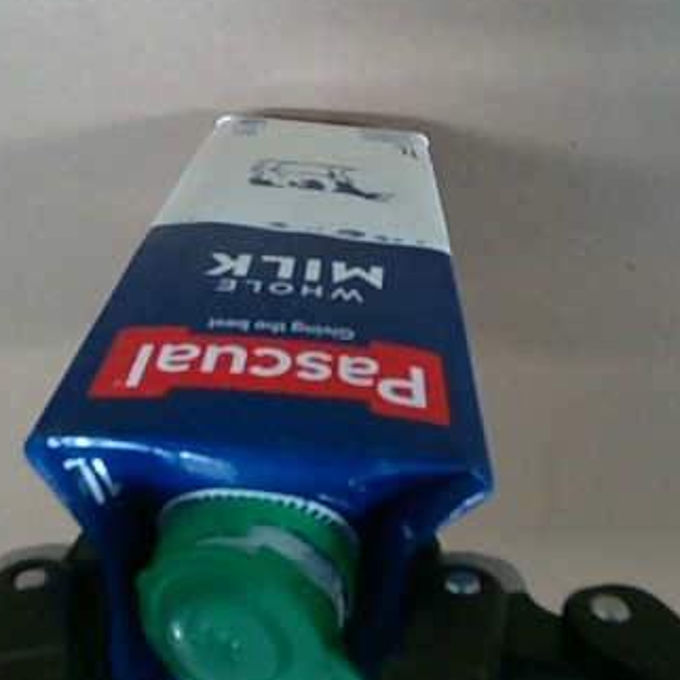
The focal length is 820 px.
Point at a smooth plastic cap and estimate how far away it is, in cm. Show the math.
Pixel: (237, 607)
Edge pixels: (142, 613), (338, 613)
Size in the image = 338 - 142 = 196 px
Physical size ≈ 2.8 cm
Depth = focal length · physical size / size in the image = 820 · 2.8 / 196 = 11.7 cm
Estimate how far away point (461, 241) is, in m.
0.34
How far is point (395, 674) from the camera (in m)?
0.09
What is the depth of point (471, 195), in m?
0.33
